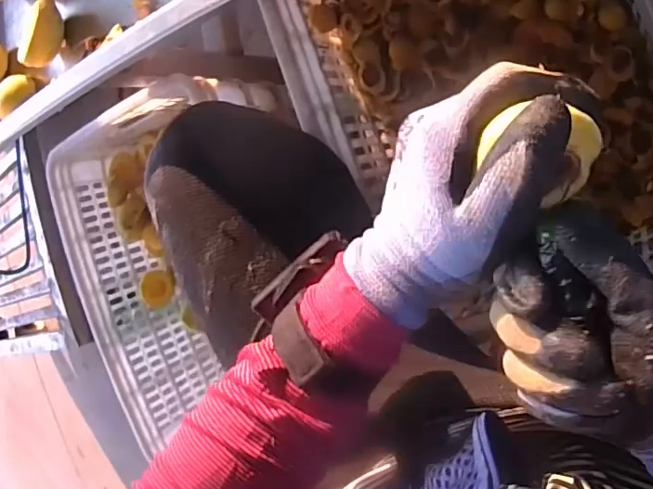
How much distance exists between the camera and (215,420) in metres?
0.30

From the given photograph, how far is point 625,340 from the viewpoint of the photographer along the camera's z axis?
0.696 feet

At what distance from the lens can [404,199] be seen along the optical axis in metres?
0.27

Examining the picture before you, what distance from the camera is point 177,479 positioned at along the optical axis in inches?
11.63

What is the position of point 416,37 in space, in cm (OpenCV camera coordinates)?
(9.3, -22.1, 57.5)

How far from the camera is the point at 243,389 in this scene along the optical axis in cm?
29.7

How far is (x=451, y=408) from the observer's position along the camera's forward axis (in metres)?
0.38

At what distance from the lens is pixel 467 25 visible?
21.34 inches

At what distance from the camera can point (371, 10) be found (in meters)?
0.57

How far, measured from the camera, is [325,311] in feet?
0.93

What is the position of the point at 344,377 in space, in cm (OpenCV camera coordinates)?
(0.8, 6.9, 29.0)
